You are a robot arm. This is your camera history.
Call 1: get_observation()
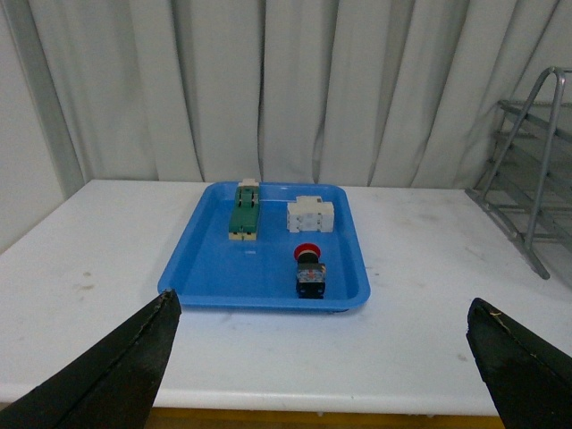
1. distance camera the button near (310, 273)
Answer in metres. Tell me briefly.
Close to 0.456 m.
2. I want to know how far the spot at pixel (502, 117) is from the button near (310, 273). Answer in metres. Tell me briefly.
roughly 0.489 m
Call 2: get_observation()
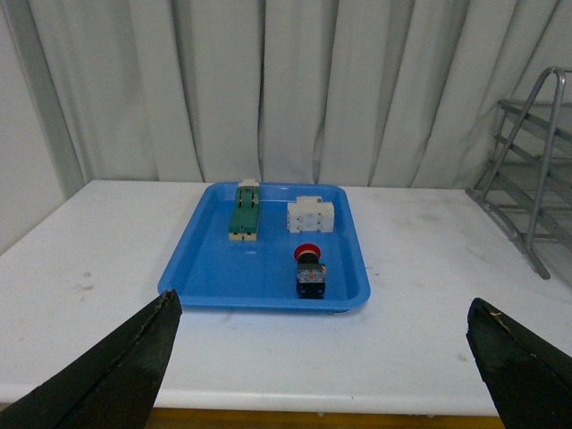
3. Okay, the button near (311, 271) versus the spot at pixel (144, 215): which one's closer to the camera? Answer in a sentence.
That's the button near (311, 271).
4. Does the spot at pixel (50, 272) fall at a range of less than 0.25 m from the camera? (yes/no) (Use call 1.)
No
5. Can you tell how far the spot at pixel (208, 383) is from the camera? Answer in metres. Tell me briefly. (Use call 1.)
Somewhere near 0.364 m.
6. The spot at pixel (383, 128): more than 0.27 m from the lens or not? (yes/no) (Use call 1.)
Yes
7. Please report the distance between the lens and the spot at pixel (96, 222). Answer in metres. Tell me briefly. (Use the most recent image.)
Approximately 0.622 m.
